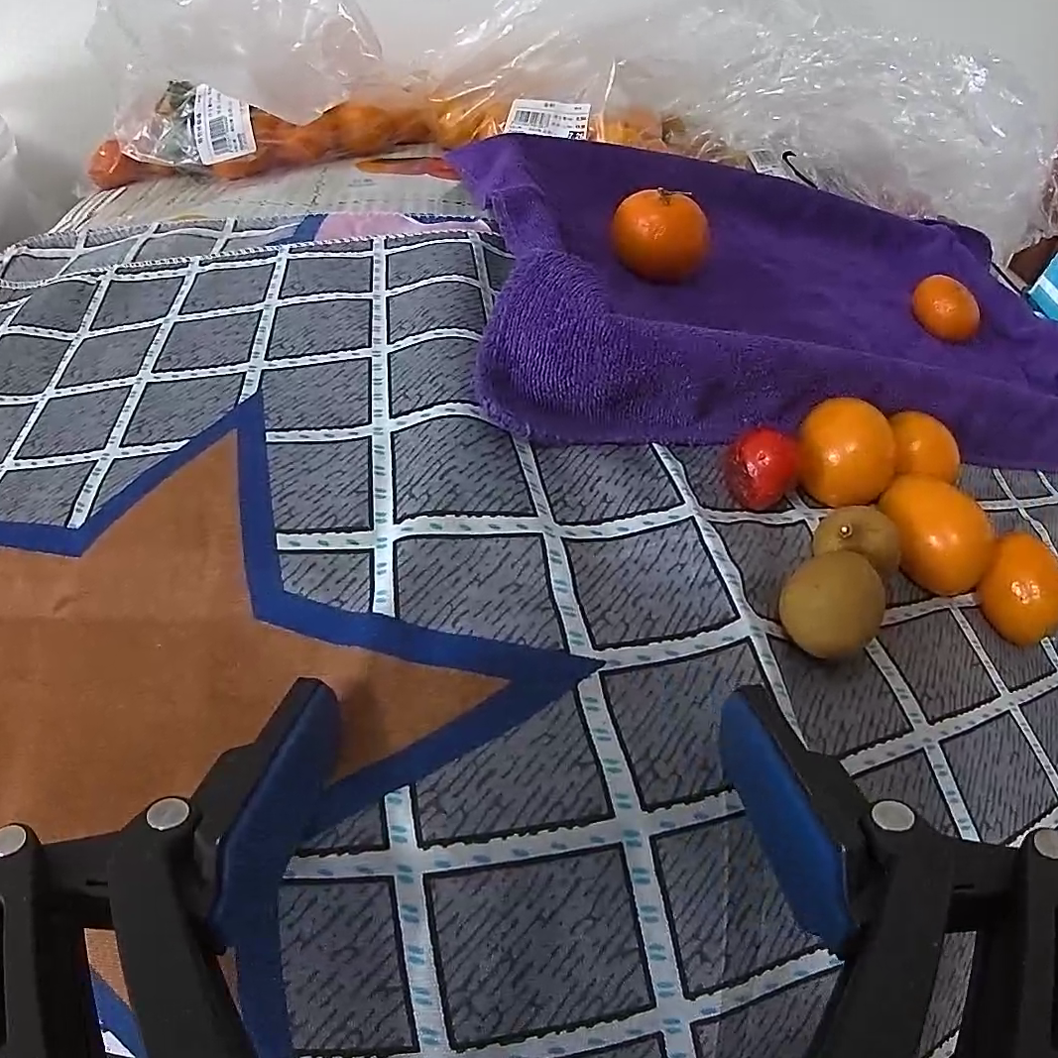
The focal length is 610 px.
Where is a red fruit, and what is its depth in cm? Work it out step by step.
Position in the image: (759, 467)
Edge pixels: (759, 428), (759, 510)
Span in pixels = 510 − 428 = 82 px
True span ≈ 2.3 cm
Distance from the camera = focal length × true span ÷ span in pixels = 610 × 2.3 ÷ 82 = 17.1 cm
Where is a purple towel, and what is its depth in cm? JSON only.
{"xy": [791, 315], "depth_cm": 24.5}
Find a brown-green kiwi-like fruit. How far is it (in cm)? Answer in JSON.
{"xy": [830, 602], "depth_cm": 12.9}
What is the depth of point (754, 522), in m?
0.163
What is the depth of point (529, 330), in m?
0.158
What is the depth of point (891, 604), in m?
0.154
